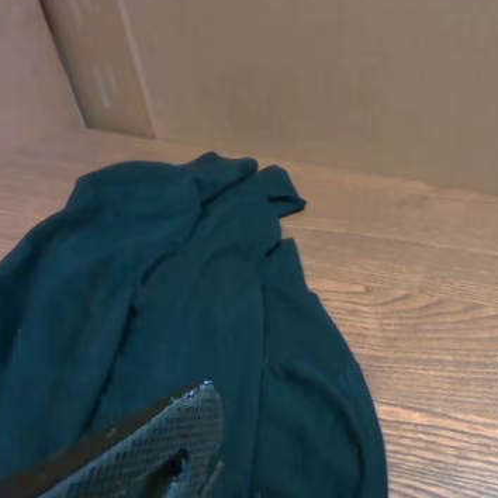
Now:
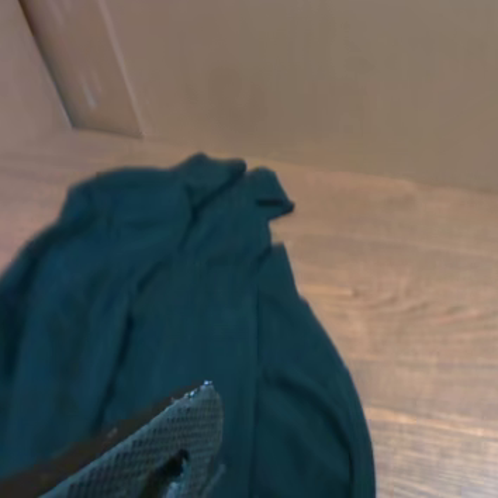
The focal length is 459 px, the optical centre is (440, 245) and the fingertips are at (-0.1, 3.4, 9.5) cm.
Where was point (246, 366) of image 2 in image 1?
[252, 358]
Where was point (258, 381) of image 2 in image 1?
[263, 373]
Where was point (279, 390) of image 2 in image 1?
[285, 383]
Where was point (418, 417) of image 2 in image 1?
[433, 416]
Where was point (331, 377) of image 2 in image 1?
[340, 372]
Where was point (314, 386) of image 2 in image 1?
[322, 380]
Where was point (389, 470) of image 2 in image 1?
[401, 471]
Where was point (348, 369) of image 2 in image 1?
[358, 364]
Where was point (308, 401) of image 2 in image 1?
[316, 395]
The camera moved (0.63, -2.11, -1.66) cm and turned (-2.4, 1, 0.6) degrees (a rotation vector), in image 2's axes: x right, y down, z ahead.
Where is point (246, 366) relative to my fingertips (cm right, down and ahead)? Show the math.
Match in image 1: (252, 358)
Lens distortion: small
Without the rotation = (252, 358) rotated by (2.4, -1, -0.6) degrees = (246, 341)
Parallax in y = 341 − 366 = -25 px
Pixels from centre = 341 − 245 = 96 px
Depth = (focal length × move down − pixels from centre × move ahead) / parallax = (459 × (-2.11) − 96 × (-1.66)) / (-25) = (-968.49 − (-159.36)) / (-25) = -809.13 / (-25) = 32.4 cm
Right of the camera = (x − centre x) × depth / focal length = (246 − 440) × 32.4 / 459 = -13.7 cm
Down from the camera = (y − centre y) × depth / focal length = (366 − 245) × 32.4 / 459 = 8.5 cm
Offset = (right, down, depth) − fingertips = (-13.7, 8.5, 32.4) − (-0.1, 3.4, 9.5) = (-13.6, 5.1, 22.9) cm
Between the fingers? no
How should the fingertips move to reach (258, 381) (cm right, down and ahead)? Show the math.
Match in image 1: (263, 373)
Lens distortion: small
Without the rotation = (263, 373) rotated by (2.4, -1, -0.6) degrees = (257, 355)
Parallax in y = 355 − 381 = -26 px
Pixels from centre = 355 − 245 = 110 px
Depth = (focal length × move down − pixels from centre × move ahead) / parallax = (459 × (-2.11) − 110 × (-1.66)) / (-26) = (-968.49 − (-182.6)) / (-26) = -785.89 / (-26) = 30.2 cm
Right of the camera = (x − centre x) × depth / focal length = (258 − 440) × 30.2 / 459 = -12.0 cm
Down from the camera = (y − centre y) × depth / focal length = (381 − 245) × 30.2 / 459 = 8.9 cm
Offset = (right, down, depth) − fingertips = (-12.0, 8.9, 30.2) − (-0.1, 3.4, 9.5) = (-11.9, 5.5, 20.7) cm
Between the fingers? no
